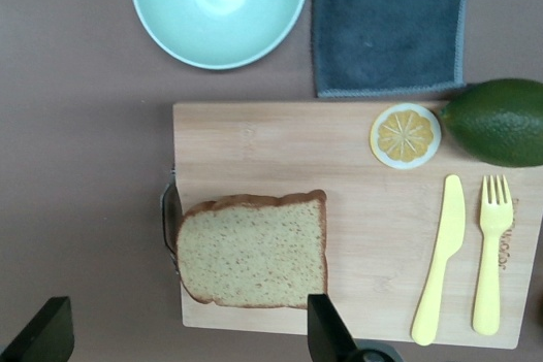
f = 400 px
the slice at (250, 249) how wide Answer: 13.8 centimeters
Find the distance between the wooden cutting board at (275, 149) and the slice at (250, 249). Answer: 9.7 centimeters
